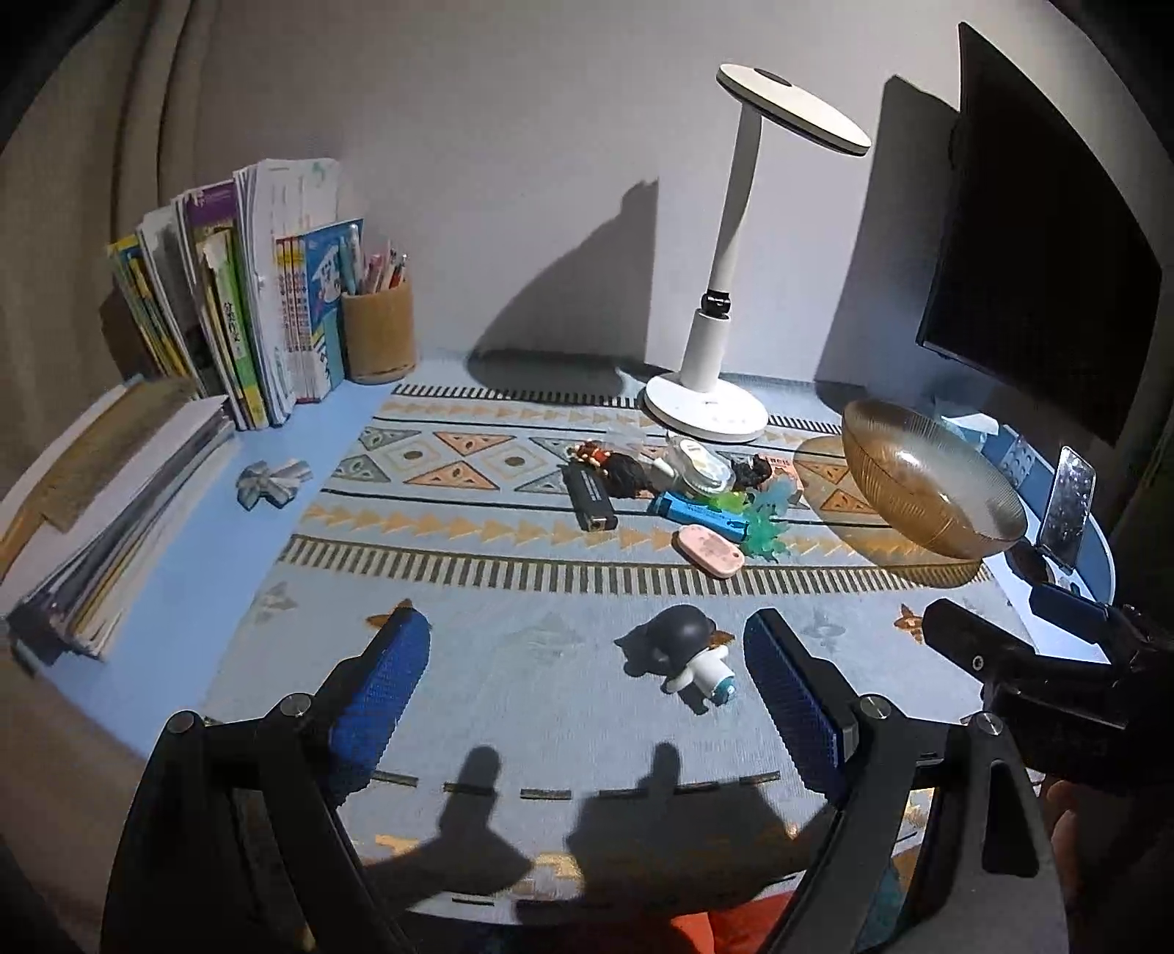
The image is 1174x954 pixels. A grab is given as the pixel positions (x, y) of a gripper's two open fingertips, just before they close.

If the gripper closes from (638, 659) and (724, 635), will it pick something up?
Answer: Yes

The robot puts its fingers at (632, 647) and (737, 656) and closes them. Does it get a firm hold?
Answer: Yes

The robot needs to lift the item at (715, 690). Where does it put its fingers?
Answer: [[627, 633], [743, 692]]

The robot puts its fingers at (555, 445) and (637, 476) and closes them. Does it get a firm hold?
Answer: No

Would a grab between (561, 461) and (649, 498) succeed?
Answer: Yes

